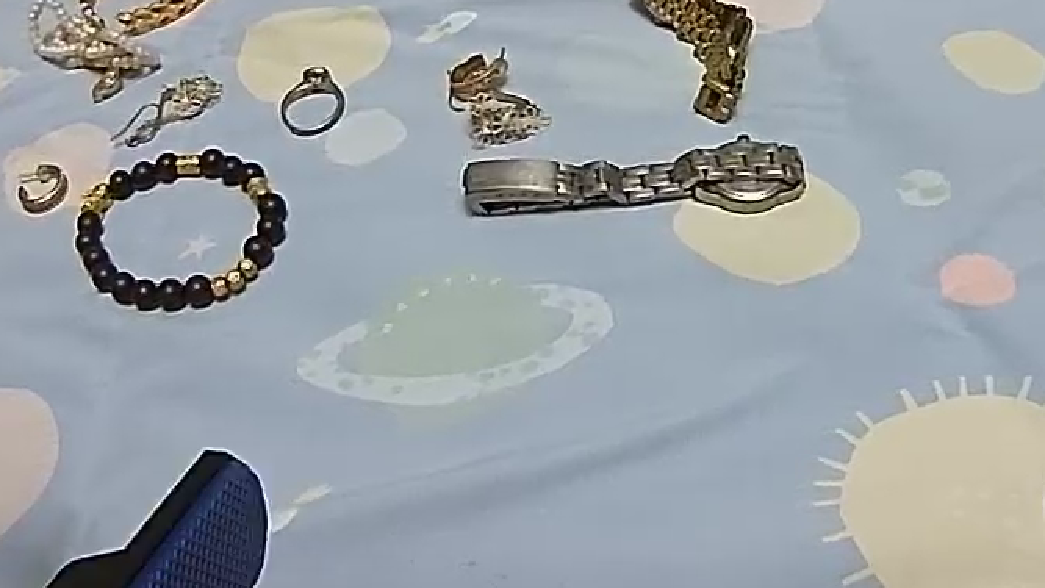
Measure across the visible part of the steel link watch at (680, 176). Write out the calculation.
Real size ≈ 9.1 cm
Opposite edges: (462, 178), (806, 176)
Size in pixels = √((806 - 462)² + (178 - 176)²) = 344 px
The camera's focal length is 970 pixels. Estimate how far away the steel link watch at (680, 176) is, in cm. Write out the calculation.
Depth = focal length × real size / size in pixels = 970 × 9.1 / 344 = 25.7 cm
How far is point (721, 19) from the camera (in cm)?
30.2
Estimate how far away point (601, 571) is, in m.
0.181
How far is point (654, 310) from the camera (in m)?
0.229
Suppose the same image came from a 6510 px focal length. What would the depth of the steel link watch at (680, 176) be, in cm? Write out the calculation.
Depth = focal length × real size / size in pixels = 6510 × 9.1 / 344 = 172.2 cm
